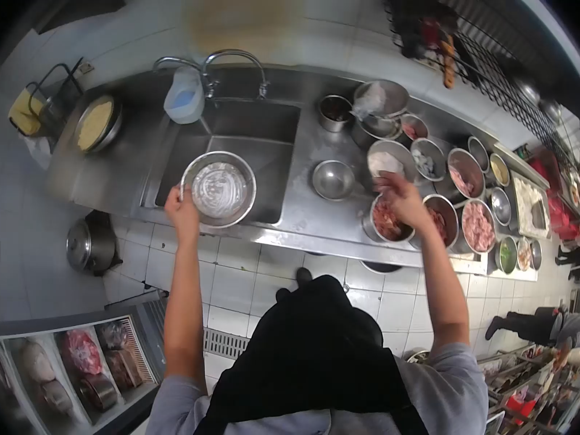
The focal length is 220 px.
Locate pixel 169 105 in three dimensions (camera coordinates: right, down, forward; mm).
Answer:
(-424, -403, 632)

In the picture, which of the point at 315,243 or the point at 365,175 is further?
the point at 365,175

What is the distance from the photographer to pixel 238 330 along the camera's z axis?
1288mm

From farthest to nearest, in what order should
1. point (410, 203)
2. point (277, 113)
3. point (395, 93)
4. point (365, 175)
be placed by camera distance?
point (277, 113), point (365, 175), point (395, 93), point (410, 203)

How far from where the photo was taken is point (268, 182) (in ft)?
3.374

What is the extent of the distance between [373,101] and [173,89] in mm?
668

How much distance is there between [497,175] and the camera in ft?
2.047

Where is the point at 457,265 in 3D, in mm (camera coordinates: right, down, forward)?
(596, 160, 612)

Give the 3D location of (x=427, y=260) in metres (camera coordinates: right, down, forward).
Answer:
(0.281, 0.085, 0.384)

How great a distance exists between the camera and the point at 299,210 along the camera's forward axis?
0.708 meters

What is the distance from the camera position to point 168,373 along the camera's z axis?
0.868 feet

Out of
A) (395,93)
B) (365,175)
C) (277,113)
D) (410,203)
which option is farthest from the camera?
(277,113)

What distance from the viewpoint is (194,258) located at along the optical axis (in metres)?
0.430

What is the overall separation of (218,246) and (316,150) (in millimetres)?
1002

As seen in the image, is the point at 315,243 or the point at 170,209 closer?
the point at 170,209

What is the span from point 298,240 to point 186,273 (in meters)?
0.354

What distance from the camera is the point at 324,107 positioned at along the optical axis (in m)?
0.687

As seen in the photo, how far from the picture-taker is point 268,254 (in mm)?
1445

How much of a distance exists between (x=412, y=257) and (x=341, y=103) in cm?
56.0

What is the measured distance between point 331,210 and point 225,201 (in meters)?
0.332

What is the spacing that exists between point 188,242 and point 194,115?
1.712 ft

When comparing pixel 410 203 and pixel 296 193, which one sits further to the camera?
pixel 296 193

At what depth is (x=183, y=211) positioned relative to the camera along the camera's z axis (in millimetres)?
431
